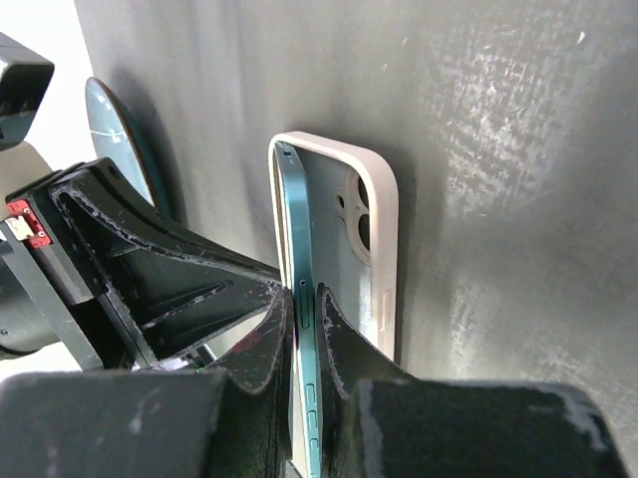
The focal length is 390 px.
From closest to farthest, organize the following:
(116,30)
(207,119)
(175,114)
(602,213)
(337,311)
(602,213) → (337,311) → (207,119) → (175,114) → (116,30)

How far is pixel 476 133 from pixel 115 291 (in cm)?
16.2

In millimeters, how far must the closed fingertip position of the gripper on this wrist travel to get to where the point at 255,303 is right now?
72

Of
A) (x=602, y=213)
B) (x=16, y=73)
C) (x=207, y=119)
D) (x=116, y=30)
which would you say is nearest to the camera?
(x=602, y=213)

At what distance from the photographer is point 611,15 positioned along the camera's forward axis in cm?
7.7

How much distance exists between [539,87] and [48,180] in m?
0.185

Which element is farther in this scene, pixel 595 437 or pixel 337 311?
pixel 337 311

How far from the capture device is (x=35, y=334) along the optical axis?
0.583 feet

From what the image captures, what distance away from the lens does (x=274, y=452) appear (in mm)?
58

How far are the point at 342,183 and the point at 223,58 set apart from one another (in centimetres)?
10.7

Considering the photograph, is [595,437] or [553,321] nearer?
[595,437]

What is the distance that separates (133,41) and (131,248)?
0.221 m

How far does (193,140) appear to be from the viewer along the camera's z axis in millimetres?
275

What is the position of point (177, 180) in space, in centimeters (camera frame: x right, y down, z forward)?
(-12.1, -5.3, 33.5)

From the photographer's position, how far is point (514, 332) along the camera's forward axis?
119 mm

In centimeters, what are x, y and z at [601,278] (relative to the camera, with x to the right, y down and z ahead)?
(6.9, 0.9, 9.4)

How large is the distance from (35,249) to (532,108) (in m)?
0.182

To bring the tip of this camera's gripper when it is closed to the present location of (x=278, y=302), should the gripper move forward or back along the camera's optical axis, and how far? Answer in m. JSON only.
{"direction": "back", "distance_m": 0.023}

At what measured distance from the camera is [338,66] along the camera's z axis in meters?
0.141

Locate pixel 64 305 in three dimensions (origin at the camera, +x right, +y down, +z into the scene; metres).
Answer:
(-0.108, 0.027, 0.164)

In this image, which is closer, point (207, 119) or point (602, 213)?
point (602, 213)

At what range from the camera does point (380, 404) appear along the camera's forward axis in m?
0.033

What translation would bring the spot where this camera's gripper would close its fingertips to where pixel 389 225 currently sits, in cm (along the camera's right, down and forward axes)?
(2.8, -2.6, -1.6)

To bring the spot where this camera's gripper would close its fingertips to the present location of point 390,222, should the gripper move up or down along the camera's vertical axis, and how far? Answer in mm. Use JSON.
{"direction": "up", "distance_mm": 27}

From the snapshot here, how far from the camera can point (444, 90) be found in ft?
0.364

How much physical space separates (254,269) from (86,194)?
0.278 ft

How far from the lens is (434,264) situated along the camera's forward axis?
0.446 feet
